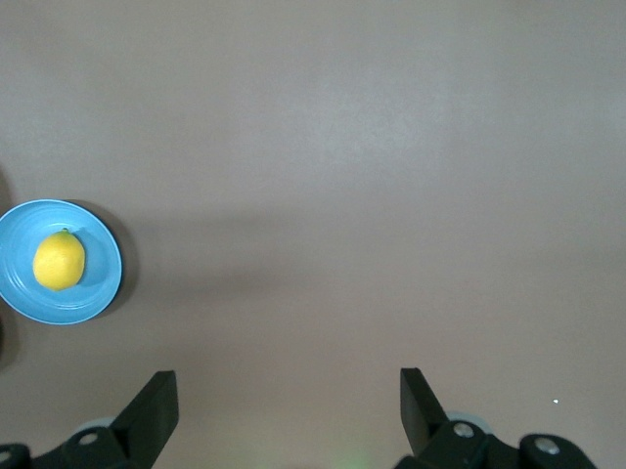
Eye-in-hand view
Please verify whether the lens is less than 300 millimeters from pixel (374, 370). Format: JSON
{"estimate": false}
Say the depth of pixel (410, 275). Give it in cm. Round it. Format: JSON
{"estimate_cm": 63}
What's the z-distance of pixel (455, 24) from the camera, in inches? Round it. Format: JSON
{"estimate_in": 22}
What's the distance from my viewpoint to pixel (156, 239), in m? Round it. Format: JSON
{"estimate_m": 0.60}
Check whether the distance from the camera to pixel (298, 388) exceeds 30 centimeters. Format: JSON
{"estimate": true}
